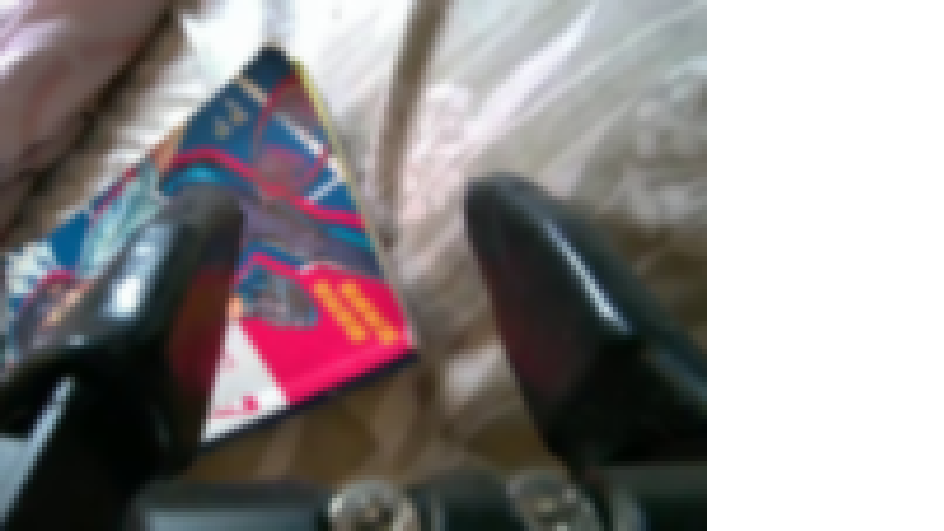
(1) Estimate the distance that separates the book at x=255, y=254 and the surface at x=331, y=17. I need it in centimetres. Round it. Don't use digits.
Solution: Fourteen centimetres.
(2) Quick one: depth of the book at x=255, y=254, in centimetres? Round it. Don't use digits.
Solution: Nineteen centimetres.
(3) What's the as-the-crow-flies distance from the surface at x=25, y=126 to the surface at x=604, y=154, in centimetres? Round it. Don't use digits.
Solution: Thirty-three centimetres.
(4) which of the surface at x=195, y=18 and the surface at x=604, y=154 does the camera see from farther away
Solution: The surface at x=195, y=18.
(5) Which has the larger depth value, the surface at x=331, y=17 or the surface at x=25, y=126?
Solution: The surface at x=25, y=126.
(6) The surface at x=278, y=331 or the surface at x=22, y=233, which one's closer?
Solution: The surface at x=278, y=331.
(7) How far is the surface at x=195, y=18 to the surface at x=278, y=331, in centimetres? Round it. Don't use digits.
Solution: Twenty-five centimetres.
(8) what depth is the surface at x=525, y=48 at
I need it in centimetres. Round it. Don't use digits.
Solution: Seventeen centimetres.
